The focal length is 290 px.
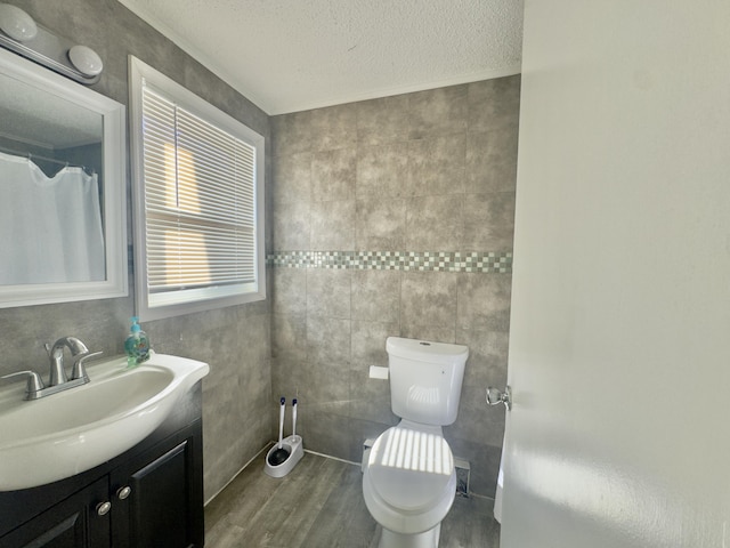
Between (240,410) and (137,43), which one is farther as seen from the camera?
(240,410)

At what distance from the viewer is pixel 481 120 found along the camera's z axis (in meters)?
1.62

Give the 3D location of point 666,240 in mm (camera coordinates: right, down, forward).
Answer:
(221, -25, 210)

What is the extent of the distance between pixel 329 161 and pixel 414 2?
92 centimetres

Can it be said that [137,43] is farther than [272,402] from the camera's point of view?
No

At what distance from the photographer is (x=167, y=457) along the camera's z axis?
3.50 ft

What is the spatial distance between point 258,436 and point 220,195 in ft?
5.39

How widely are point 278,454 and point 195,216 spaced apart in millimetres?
1614

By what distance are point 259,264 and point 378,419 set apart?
1.30 metres

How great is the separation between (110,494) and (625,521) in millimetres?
1276

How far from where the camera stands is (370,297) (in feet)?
6.13

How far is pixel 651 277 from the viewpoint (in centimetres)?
23

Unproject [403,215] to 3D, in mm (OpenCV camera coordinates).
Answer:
(238, -365, 1784)

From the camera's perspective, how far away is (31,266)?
3.10ft

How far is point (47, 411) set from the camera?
876mm

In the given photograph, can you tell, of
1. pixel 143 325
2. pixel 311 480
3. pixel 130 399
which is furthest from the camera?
pixel 311 480

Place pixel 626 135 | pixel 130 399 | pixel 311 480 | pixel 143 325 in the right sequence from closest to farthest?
1. pixel 626 135
2. pixel 130 399
3. pixel 143 325
4. pixel 311 480

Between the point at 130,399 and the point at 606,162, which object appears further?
the point at 130,399

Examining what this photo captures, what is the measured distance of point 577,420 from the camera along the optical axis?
360mm

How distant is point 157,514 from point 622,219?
5.09 feet

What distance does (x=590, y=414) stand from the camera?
33 centimetres

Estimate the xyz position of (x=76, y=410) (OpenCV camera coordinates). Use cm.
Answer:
(-95, 45, 95)

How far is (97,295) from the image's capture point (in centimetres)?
110
